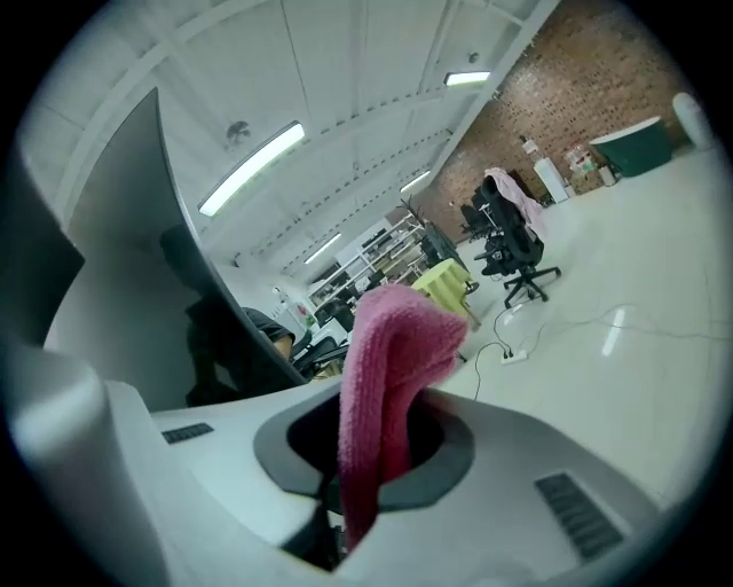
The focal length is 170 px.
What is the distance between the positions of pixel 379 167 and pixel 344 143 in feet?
5.07

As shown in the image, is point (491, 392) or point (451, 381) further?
point (451, 381)

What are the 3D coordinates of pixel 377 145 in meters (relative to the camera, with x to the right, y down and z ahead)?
(0.169, -2.664, 2.566)

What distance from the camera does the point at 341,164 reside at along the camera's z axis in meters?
2.53

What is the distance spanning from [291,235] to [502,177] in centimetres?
365.0

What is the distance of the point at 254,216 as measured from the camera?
2.19m

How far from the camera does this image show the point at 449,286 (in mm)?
1625

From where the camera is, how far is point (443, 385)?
1280 mm

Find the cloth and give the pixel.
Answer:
(389,368)

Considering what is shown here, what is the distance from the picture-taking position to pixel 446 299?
1.62 meters

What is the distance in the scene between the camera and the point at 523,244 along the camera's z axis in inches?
42.32

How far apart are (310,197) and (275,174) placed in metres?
1.16

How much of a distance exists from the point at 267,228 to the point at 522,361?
3.74m

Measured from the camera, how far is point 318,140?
1.72m

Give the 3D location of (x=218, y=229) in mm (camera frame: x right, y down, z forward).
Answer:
(-1897, -793, 1715)

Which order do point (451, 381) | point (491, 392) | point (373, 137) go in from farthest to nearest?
point (373, 137)
point (451, 381)
point (491, 392)

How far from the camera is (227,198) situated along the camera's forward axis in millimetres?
1214

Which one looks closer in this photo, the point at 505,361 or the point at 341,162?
the point at 505,361
